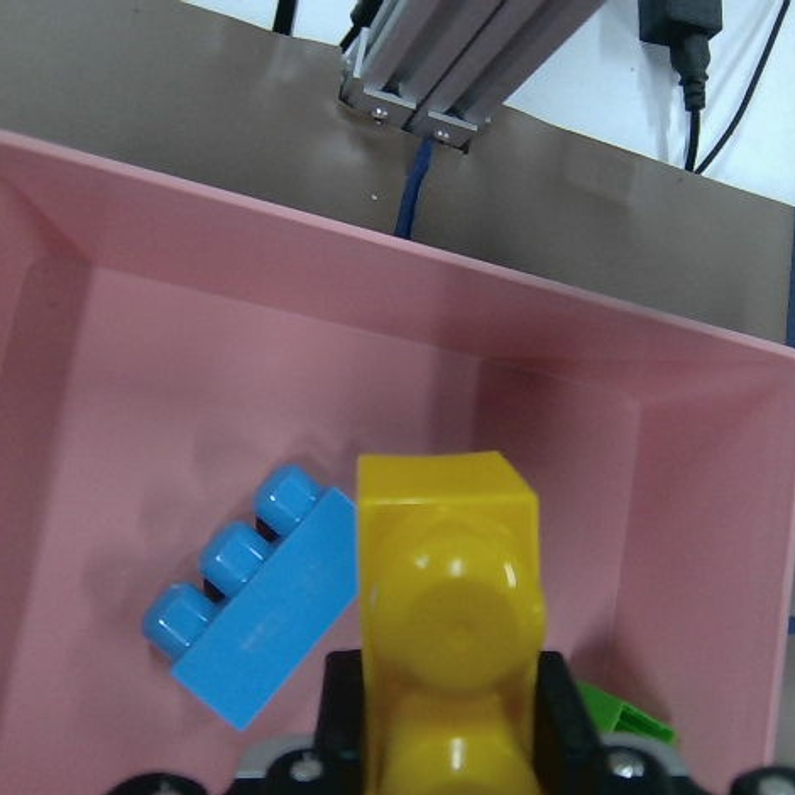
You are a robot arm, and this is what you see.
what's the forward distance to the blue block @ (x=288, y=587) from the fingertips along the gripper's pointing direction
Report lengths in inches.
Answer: Roughly 6.0 inches.
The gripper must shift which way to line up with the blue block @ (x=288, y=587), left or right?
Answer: Left.
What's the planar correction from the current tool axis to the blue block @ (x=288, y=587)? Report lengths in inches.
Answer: 2.2 inches left / 1.3 inches down.
